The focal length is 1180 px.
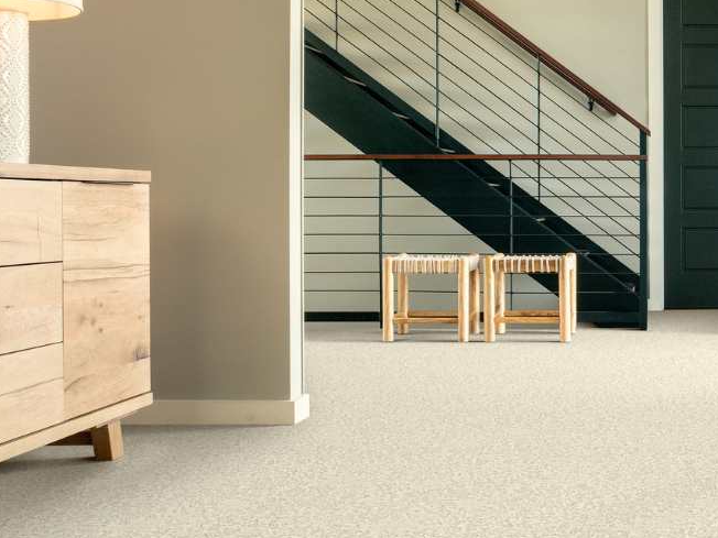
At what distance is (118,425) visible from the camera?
2694mm

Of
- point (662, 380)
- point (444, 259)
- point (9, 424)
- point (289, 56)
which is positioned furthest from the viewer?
point (444, 259)

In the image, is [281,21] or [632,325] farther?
[632,325]

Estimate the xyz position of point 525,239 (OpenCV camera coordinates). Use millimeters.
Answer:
(956, -170, 6732)

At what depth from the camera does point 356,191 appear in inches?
279

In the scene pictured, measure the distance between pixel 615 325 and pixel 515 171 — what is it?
1274 mm

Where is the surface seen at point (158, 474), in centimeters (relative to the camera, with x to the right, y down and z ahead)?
(-44, 45, 255)

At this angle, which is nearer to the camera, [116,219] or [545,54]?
[116,219]

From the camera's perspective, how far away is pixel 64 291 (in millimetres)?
2388

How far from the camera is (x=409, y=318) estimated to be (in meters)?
5.78

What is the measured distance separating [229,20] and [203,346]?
888 millimetres

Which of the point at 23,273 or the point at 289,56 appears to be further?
the point at 289,56

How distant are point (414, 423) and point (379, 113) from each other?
11.2 feet

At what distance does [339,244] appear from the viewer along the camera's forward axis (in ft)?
23.2

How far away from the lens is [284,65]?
3.18 metres

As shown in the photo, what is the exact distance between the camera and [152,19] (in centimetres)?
323

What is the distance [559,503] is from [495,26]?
16.3ft

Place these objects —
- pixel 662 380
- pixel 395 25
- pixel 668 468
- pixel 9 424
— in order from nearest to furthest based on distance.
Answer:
1. pixel 9 424
2. pixel 668 468
3. pixel 662 380
4. pixel 395 25

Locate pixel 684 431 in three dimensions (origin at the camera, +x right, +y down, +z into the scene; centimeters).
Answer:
(85, 42, 304)

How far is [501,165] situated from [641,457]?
182 inches

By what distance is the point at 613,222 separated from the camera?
7.06m

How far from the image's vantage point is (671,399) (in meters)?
3.59

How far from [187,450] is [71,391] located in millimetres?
508
